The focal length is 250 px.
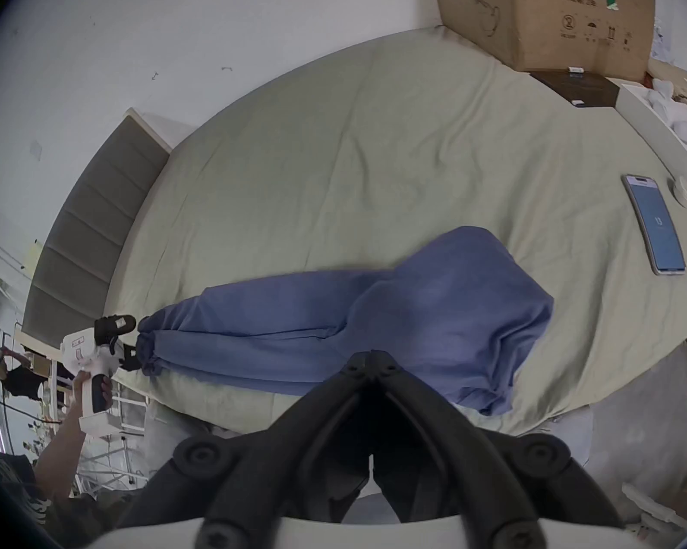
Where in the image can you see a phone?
(655, 225)

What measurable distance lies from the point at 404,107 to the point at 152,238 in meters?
0.78

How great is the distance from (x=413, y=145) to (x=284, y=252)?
0.835 feet

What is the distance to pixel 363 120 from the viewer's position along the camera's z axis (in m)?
0.41

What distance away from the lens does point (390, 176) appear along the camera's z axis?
324mm

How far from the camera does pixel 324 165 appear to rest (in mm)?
391

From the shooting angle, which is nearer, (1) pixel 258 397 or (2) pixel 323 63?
(1) pixel 258 397

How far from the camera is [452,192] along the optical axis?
0.28 meters

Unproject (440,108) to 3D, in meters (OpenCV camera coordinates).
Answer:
(0.168, -0.295, 0.346)

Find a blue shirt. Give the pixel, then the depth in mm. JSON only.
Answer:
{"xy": [358, 325], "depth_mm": 224}

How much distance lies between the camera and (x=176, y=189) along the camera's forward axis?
0.68 m

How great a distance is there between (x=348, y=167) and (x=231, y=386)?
1.212ft

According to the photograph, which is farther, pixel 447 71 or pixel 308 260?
pixel 447 71

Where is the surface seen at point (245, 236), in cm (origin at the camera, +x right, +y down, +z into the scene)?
(-16.9, -6.2, 39.8)

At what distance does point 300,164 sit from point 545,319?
0.44 meters

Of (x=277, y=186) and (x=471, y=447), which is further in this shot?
(x=277, y=186)

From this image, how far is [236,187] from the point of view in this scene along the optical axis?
1.583 ft

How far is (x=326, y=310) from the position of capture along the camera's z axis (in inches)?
10.32

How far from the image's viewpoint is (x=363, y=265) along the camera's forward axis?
289 millimetres
